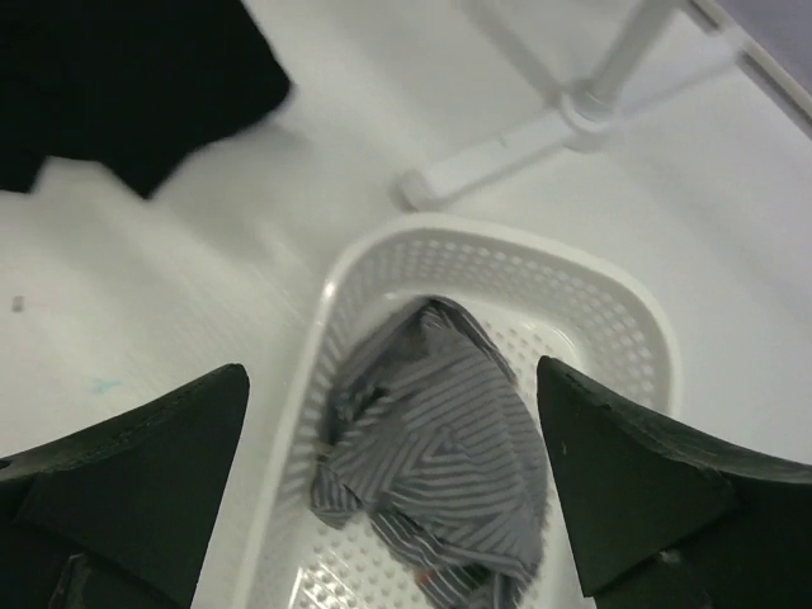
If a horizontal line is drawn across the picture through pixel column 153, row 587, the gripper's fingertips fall above it.
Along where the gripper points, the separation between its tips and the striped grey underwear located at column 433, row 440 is 5 centimetres.
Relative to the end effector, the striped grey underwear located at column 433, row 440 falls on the right.
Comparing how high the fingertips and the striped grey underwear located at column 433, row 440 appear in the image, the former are higher.
